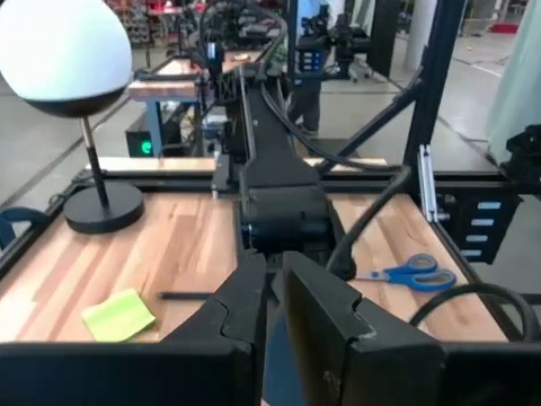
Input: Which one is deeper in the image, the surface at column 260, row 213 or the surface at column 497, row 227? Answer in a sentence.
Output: When the surface at column 497, row 227 and the surface at column 260, row 213 are compared by camera distance, the farther is the surface at column 497, row 227.
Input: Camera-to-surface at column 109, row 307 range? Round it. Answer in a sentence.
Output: The range from the camera to the surface at column 109, row 307 is 50 cm.
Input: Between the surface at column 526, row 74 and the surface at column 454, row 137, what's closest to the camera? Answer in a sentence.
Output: Between the surface at column 526, row 74 and the surface at column 454, row 137, the one closer to the camera is the surface at column 526, row 74.
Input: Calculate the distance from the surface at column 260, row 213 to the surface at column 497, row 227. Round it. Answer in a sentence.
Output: A string stretched from the surface at column 260, row 213 to the surface at column 497, row 227 would measure 77 cm.
